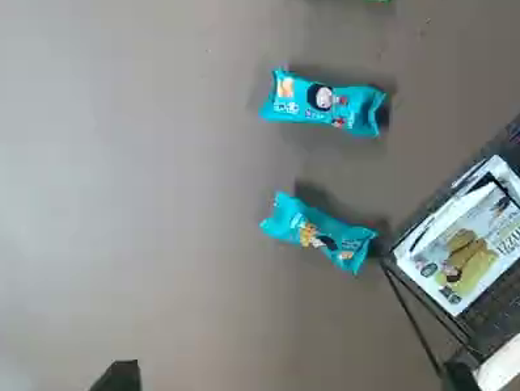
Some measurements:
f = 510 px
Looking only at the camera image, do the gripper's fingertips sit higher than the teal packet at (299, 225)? no
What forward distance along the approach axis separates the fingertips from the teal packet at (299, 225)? 0.395 m
